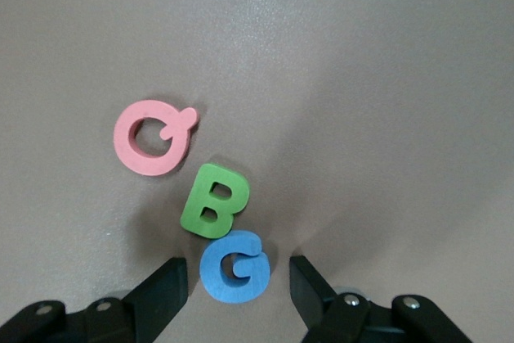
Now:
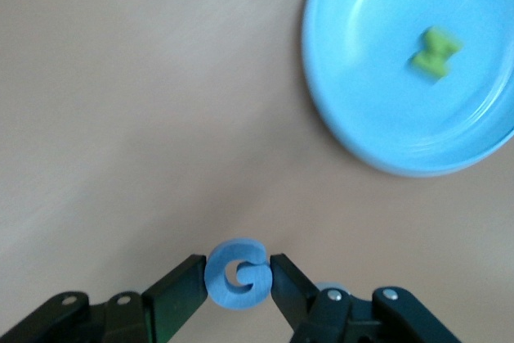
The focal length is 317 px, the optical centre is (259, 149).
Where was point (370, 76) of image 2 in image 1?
out of view
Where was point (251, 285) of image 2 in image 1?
moved
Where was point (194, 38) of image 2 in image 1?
out of view
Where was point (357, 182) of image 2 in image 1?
out of view
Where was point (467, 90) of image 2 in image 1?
out of view
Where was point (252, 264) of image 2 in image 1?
moved
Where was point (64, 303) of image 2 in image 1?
on the gripper
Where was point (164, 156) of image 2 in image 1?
out of view
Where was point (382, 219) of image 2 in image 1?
out of view
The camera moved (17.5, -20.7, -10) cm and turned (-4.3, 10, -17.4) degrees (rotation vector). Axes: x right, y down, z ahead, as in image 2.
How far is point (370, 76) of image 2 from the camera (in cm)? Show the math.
In image 1: out of view, so can't triangulate
Depth ≈ 23.6 cm
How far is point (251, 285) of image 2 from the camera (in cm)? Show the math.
In image 1: it moved, so can't triangulate
Depth ≈ 14.5 cm
